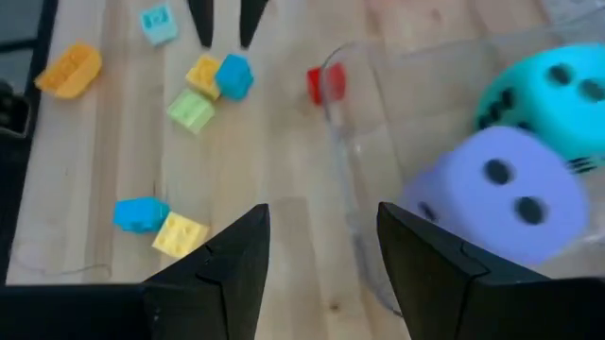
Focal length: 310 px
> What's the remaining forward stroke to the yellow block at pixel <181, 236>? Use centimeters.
12.0 cm
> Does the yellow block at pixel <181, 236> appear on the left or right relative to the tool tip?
Left
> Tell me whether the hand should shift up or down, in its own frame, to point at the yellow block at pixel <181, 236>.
Down
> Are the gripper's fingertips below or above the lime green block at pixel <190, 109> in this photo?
Below
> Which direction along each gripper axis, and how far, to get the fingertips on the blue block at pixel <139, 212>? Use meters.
Left: 0.143 m / down: 0.066 m / forward: 0.125 m
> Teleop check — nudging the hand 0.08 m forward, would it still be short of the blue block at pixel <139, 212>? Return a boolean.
True
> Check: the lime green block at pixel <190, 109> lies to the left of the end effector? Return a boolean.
True
